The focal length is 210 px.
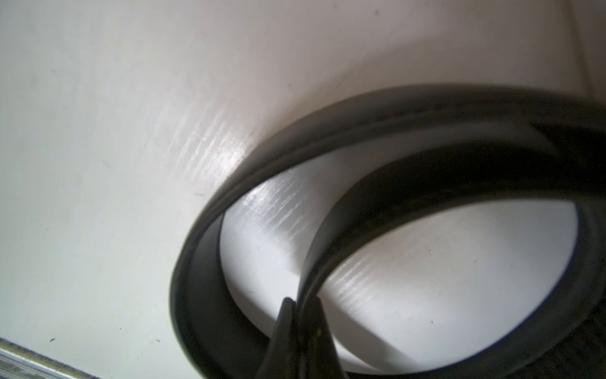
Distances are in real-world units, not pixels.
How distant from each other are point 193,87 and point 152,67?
13 millimetres

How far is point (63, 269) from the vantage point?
4.69 inches

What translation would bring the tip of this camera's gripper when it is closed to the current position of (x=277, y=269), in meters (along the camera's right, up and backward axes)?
(-0.012, 0.013, -0.009)

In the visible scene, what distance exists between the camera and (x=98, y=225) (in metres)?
0.102

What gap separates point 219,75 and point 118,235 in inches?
3.63

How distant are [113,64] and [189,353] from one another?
115 millimetres

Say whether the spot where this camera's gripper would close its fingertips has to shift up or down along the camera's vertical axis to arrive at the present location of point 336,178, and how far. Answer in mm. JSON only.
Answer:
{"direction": "up", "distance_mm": 54}

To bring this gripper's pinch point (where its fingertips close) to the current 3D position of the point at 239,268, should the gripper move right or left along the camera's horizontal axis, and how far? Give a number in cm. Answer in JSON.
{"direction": "left", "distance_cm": 3.1}

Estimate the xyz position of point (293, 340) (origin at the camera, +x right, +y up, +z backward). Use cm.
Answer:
(-0.3, -4.8, -7.1)

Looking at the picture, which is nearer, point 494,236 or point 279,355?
point 279,355

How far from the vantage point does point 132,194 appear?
92mm

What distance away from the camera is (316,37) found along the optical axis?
62 millimetres

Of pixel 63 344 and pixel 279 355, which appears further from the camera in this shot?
pixel 63 344

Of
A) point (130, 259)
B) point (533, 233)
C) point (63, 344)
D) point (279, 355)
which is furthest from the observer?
point (63, 344)

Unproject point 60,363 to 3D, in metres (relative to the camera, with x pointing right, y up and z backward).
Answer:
(-0.201, -0.136, -0.175)

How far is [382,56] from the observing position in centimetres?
6.3

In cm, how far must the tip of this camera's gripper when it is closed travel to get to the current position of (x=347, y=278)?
2.6

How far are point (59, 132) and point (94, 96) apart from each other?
0.024 meters

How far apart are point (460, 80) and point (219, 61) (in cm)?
7.5

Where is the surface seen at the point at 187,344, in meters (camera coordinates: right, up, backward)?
(-0.053, -0.067, -0.097)

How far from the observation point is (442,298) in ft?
0.349

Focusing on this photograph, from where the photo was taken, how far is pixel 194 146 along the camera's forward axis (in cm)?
8.0

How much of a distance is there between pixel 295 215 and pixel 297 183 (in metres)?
0.015

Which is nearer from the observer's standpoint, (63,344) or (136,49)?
(136,49)

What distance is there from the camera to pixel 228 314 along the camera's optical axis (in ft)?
0.367

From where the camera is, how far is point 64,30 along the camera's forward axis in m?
0.066

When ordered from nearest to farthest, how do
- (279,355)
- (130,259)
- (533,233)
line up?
(279,355), (533,233), (130,259)
